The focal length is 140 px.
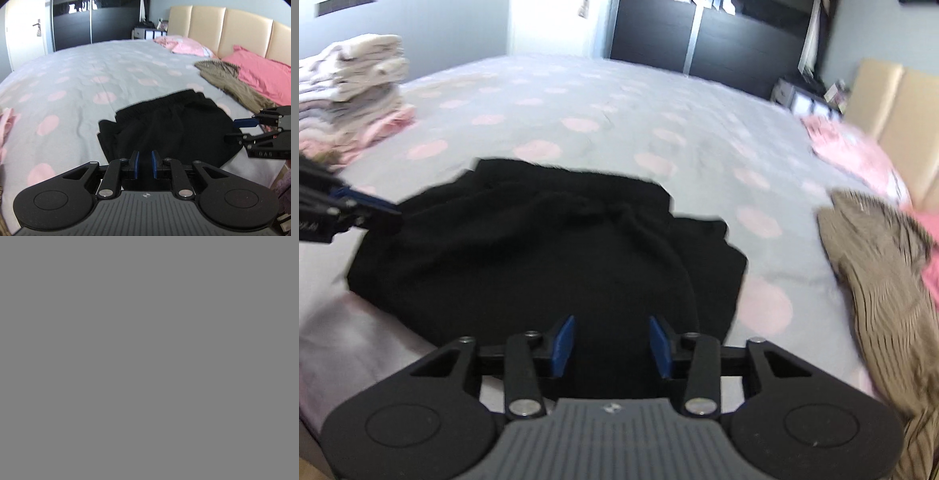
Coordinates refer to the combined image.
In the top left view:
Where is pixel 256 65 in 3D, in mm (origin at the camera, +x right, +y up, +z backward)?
(638, 321, -540)

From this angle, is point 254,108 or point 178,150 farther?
point 254,108

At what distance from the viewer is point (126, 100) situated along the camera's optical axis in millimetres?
374

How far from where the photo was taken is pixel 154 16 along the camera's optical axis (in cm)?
182.0

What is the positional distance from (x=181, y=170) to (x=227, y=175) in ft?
0.102

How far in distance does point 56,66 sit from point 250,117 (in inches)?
39.69

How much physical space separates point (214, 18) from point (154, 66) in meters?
0.918

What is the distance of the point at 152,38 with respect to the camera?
1602mm

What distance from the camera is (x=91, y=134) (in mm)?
268

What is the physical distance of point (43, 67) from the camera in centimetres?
66.8

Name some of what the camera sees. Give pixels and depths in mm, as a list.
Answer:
- dotted grey bedspread (81, 76): 503 mm
- black garment (164, 127): 229 mm
- dark wardrobe (94, 23): 1727 mm
- cream headboard (245, 33): 649 mm

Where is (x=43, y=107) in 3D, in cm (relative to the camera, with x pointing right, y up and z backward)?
(-31.8, 4.3, -32.8)

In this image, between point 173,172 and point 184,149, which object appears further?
point 184,149

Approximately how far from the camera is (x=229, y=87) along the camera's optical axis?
0.442 meters

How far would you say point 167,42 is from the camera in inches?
43.46

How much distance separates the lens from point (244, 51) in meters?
0.666

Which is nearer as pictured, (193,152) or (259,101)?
(193,152)

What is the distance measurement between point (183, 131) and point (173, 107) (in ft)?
0.211
